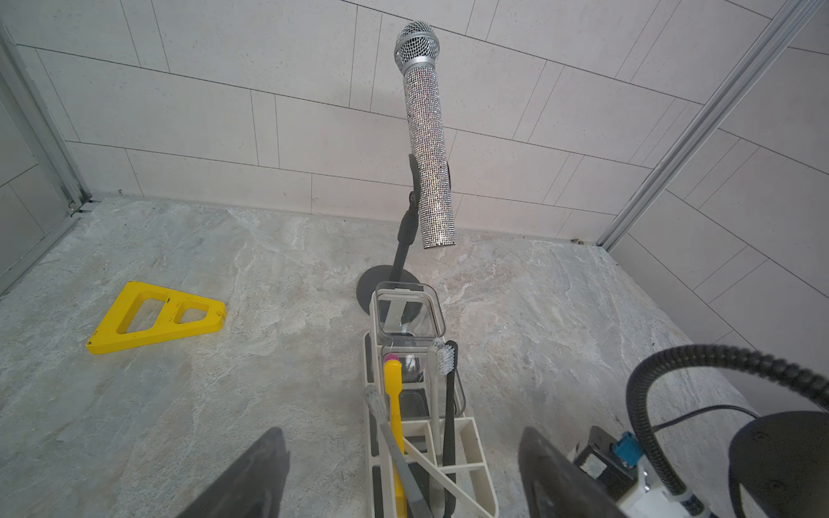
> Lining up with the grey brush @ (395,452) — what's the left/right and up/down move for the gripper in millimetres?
5 to the left and 118 down
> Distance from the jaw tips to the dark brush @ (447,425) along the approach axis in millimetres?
94
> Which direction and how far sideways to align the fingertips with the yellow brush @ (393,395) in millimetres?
8 to the left
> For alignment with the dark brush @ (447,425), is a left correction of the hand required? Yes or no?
no
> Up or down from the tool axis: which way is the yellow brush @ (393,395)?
down
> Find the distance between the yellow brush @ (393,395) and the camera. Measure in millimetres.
245
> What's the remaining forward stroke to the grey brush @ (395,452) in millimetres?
71
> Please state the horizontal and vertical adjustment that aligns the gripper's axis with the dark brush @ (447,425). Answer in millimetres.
36 to the right and 121 down
